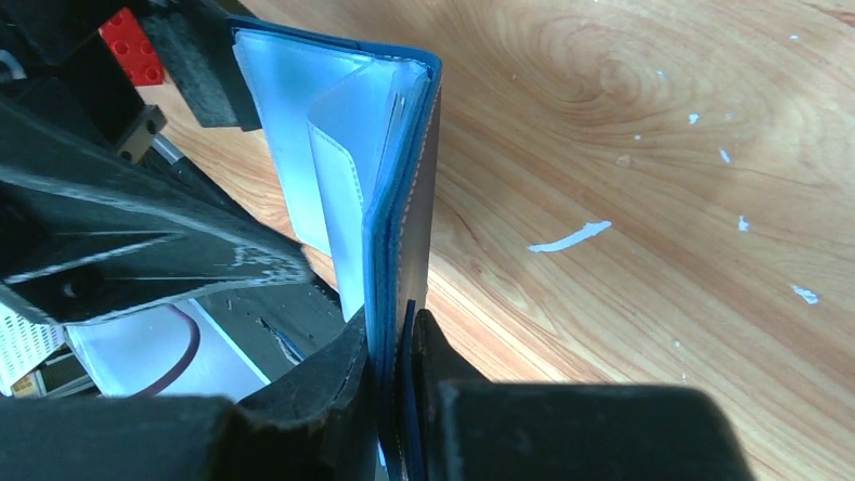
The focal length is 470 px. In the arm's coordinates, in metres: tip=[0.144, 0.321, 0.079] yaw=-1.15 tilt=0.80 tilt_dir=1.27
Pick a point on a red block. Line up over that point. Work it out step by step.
Red block: pixel (121, 33)
Where the gripper would land: (496, 253)
Error right in the image ≈ -0.252 m
Error up in the image ≈ 0.098 m
Image right, in the arm's axes = (cos(yaw), sin(yaw)) = (cos(-1.15), sin(-1.15)) = (0.408, -0.913)
Image up, in the arm's axes = (-sin(yaw), cos(yaw)) = (0.913, 0.408)
Move = error right × image right + error up × image up = -0.252 × (0.408, -0.913) + 0.098 × (0.913, 0.408) = (-0.013, 0.270) m
Goal = tip + move = (0.144, 0.321) + (-0.013, 0.270) = (0.131, 0.591) m
Distance to move = √((-0.013)² + 0.270²) = 0.270 m
Lined up before moving (within 0.02 m)? 0.270 ≥ 0.02, so no
